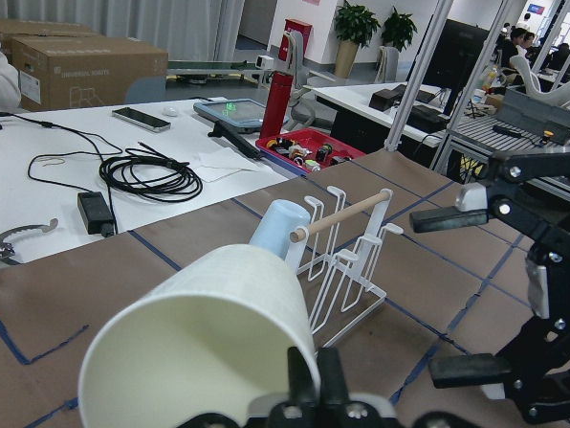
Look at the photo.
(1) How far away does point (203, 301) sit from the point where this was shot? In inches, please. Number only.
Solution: 8.2
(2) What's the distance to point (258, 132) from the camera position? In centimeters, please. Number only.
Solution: 143.7
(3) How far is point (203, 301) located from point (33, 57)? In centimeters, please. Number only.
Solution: 289.7
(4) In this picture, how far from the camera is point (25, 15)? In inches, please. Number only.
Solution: 121.2
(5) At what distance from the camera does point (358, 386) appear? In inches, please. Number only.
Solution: 22.4
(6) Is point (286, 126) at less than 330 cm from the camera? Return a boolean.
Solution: True
